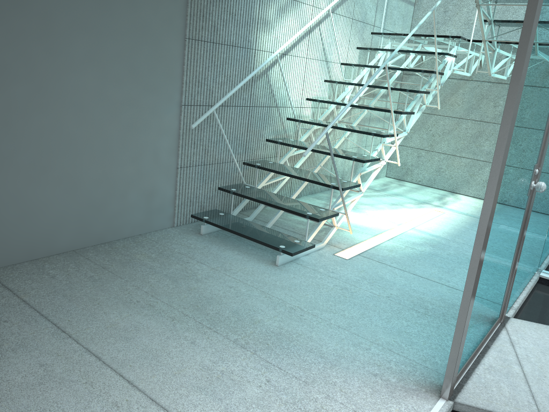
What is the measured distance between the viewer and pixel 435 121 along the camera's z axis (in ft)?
17.3

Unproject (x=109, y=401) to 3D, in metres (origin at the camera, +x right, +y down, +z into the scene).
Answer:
(-0.53, 0.68, 1.52)

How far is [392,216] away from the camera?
4016mm

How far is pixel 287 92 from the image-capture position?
12.0 ft

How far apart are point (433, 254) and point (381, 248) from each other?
353 mm

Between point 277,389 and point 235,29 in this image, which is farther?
point 235,29

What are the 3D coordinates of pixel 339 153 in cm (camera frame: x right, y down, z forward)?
(44, -25, 326)

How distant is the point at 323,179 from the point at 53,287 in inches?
67.1

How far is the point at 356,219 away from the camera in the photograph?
12.5 ft

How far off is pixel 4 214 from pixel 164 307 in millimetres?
921

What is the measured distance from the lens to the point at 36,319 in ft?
6.31

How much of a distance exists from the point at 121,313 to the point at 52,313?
0.28 meters

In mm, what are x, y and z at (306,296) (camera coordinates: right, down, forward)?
(161, 538, 2394)

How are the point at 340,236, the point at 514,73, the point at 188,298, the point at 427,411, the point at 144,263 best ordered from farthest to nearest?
the point at 340,236, the point at 144,263, the point at 188,298, the point at 427,411, the point at 514,73

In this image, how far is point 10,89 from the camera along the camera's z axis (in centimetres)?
218

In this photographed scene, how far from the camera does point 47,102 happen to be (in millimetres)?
2328

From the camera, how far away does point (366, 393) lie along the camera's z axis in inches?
66.9

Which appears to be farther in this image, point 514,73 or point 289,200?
point 289,200

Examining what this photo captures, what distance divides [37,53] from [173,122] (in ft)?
2.99

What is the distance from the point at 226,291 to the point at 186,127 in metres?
1.19

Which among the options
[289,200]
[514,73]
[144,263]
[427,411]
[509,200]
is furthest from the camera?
[289,200]

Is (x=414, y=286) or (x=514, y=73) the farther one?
(x=414, y=286)

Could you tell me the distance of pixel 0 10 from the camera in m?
2.07
